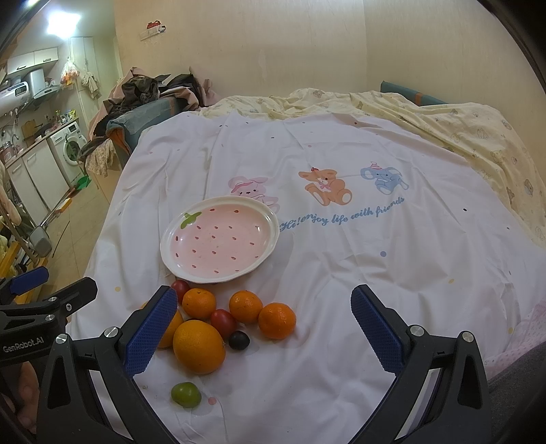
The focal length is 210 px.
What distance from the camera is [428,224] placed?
311 mm

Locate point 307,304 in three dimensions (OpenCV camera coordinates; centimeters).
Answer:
(5.4, 9.7, 24.9)

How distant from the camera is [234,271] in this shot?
0.989 feet

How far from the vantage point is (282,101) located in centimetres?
100.9

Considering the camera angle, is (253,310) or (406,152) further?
(406,152)

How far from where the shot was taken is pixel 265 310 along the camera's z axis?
0.23 m

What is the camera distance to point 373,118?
783 mm

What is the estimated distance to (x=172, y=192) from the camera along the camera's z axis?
452 millimetres

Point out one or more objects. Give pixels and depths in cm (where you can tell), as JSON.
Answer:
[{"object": "yellow quilt", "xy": [460, 129]}, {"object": "dark plum", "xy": [238, 340], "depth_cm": 21.4}, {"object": "white cartoon-print sheet", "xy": [341, 239], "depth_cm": 33.4}, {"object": "pink strawberry-pattern plate", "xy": [269, 218], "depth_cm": 36.1}, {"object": "small green fruit", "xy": [186, 393], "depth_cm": 15.4}]

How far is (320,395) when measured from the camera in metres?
0.16

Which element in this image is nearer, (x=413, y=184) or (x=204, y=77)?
(x=413, y=184)

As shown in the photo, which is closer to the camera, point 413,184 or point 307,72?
point 413,184

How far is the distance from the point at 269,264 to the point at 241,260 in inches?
1.76

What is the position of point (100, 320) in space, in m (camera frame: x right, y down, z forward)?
(-0.240, 0.136, 0.215)

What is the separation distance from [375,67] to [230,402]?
205.6 centimetres

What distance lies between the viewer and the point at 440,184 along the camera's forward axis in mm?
391

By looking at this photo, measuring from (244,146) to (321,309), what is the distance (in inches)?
20.53

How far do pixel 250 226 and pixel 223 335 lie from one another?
0.20 m
